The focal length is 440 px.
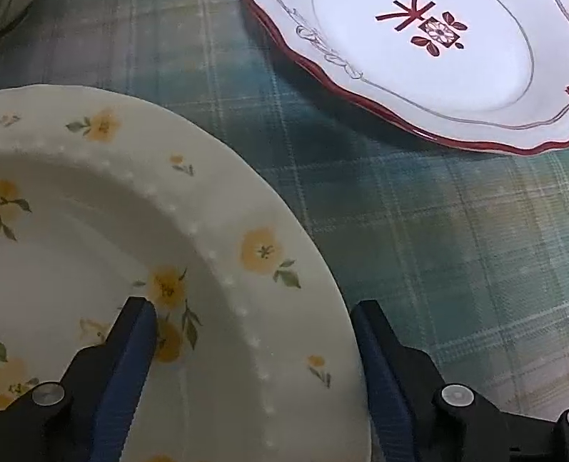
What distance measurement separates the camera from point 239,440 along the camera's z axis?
0.324 ft

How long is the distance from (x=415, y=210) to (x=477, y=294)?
0.038 m

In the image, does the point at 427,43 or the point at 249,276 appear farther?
the point at 427,43

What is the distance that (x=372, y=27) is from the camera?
182 millimetres

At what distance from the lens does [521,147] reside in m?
0.130

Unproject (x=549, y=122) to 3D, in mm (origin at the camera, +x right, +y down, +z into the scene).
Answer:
(101, -38, 141)

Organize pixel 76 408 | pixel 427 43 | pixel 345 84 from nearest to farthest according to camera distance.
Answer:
pixel 76 408 < pixel 345 84 < pixel 427 43

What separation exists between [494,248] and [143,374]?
0.417ft

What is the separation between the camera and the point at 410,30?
0.600ft

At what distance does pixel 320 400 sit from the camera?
0.321ft

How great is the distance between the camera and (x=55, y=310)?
0.123 metres

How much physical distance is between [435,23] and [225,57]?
10.3cm

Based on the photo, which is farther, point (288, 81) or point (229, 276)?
point (288, 81)

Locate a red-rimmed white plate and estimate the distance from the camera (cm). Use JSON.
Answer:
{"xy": [425, 22], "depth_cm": 18.6}

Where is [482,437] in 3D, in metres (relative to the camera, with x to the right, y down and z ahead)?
(0.036, 0.038, 0.068)

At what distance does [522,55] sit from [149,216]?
18.7cm

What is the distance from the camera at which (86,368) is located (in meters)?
0.083

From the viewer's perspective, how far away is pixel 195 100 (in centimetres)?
16.5
